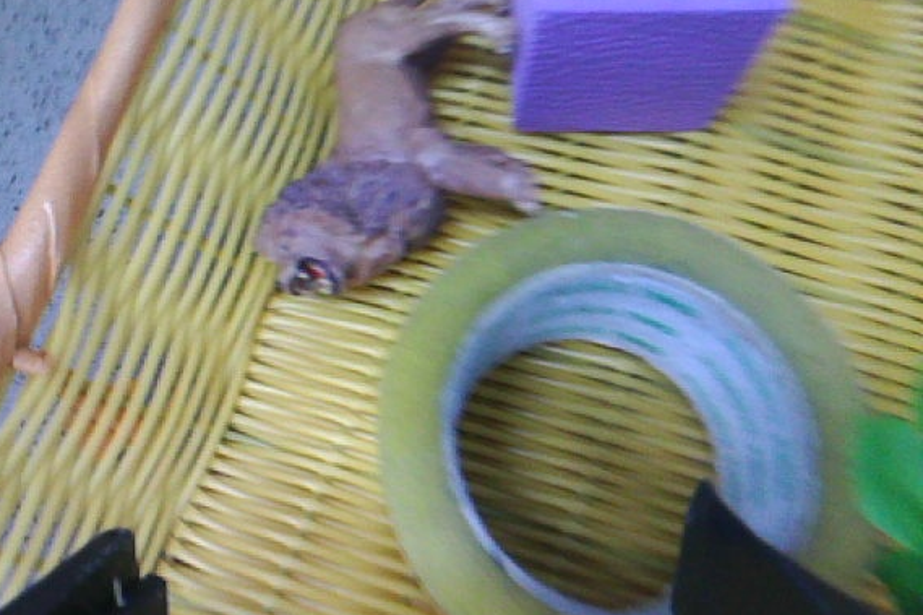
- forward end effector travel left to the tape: 90 mm
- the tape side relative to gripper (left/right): right
